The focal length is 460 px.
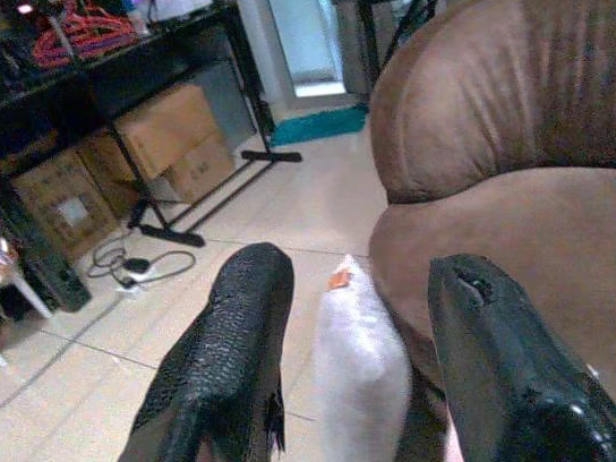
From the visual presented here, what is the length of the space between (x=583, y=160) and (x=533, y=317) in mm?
939

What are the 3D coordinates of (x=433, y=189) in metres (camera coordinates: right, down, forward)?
(0.242, -0.079, 0.875)

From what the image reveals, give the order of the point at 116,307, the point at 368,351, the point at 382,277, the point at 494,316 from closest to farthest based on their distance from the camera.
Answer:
the point at 494,316, the point at 368,351, the point at 382,277, the point at 116,307

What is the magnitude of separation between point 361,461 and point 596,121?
733 millimetres

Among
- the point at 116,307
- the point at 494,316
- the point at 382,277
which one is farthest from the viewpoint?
the point at 116,307

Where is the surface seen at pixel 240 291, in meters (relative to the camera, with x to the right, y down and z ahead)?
(-0.011, 0.010, 0.077)

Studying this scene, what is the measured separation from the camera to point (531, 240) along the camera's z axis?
692 mm

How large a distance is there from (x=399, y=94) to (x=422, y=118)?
6.2 cm

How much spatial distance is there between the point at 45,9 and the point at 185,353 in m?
1.641

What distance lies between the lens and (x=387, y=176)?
0.887 meters

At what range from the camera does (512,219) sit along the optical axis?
74.9 cm

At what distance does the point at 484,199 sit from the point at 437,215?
9.2 centimetres

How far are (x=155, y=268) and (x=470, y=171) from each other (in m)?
1.187

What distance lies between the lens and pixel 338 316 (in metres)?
0.732

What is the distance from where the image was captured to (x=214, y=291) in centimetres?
8.1

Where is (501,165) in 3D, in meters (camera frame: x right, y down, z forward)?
(0.387, -0.130, 0.900)

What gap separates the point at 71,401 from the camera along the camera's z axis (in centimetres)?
124.7

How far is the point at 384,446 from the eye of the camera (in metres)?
0.741

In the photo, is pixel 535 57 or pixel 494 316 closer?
pixel 494 316

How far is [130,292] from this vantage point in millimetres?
1586

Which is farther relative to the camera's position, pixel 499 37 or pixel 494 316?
pixel 499 37

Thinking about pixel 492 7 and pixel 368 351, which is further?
pixel 492 7

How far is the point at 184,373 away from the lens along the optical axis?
61 millimetres
